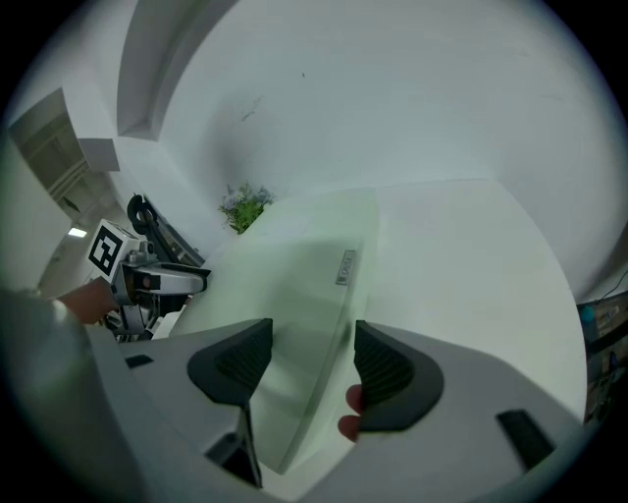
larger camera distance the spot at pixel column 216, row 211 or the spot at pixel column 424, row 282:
the spot at pixel column 216, row 211
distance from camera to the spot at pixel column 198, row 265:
71.5 centimeters
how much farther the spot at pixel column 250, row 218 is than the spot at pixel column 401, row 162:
17.3 centimeters
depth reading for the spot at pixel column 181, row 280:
14.8 centimeters
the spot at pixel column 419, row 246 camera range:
17.6 centimeters
